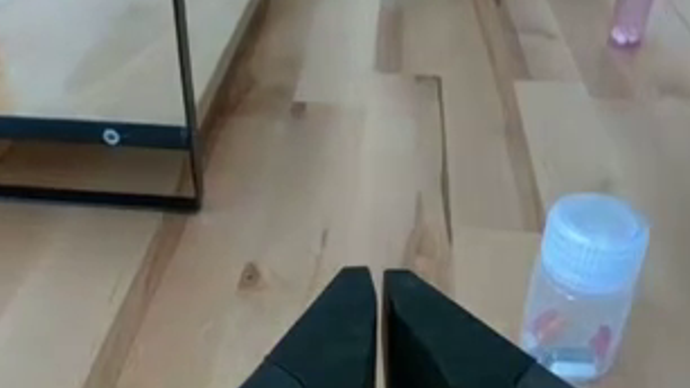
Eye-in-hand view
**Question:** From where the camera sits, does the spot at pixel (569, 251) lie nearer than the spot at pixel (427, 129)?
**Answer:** yep

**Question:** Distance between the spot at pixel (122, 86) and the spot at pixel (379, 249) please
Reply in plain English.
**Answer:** The spot at pixel (379, 249) lies at a distance from the spot at pixel (122, 86) of about 0.147 m.

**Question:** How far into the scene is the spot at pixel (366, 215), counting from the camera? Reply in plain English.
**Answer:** The spot at pixel (366, 215) appears at a camera distance of 0.311 m.

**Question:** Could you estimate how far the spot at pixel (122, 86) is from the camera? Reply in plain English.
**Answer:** Looking through the camera, the spot at pixel (122, 86) is about 0.340 m away.

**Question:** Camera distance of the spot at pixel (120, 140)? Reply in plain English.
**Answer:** In this image, the depth of the spot at pixel (120, 140) is roughly 0.315 m.

